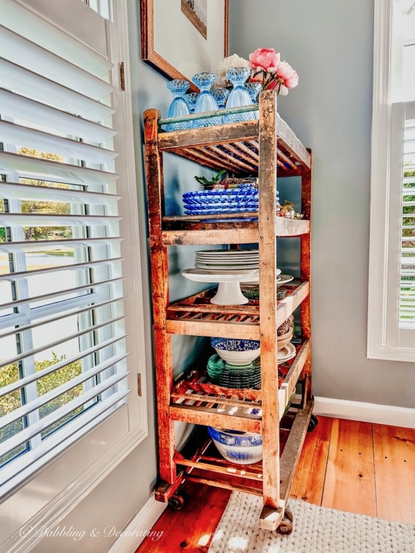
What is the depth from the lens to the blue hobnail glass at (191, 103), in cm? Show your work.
Edges: (196, 93), (191, 113)
Real size parallel to the image plane ≈ 6.6 cm
Size in pixels = √((196 − 191)² + (113 − 93)²) = 21 px
Focal length ≈ 370 px
Distance = focal length × real size ÷ size in pixels = 370 × 6.6 ÷ 21 = 116.3 cm
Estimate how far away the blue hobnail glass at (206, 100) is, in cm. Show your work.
Edges: (201, 73), (207, 126)
Real size parallel to the image plane ≈ 16.3 cm
Size in pixels = √((207 − 201)² + (126 − 73)²) = 53 px
Distance = focal length × real size ÷ size in pixels = 370 × 16.3 ÷ 53 = 113.8 cm
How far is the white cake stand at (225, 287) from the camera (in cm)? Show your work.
Edges: (181, 275), (259, 277)
Real size parallel to the image plane ≈ 26.2 cm
Size in pixels = √((259 − 181)² + (277 − 275)²) = 78 px
Distance = focal length × real size ÷ size in pixels = 370 × 26.2 ÷ 78 = 124.3 cm
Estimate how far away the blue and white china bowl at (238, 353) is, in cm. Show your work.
Edges: (211, 346), (260, 350)
Real size parallel to the image plane ≈ 18.2 cm
Size in pixels = √((260 − 211)² + (350 − 346)²) = 49 px
Distance = focal length × real size ÷ size in pixels = 370 × 18.2 ÷ 49 = 137.4 cm
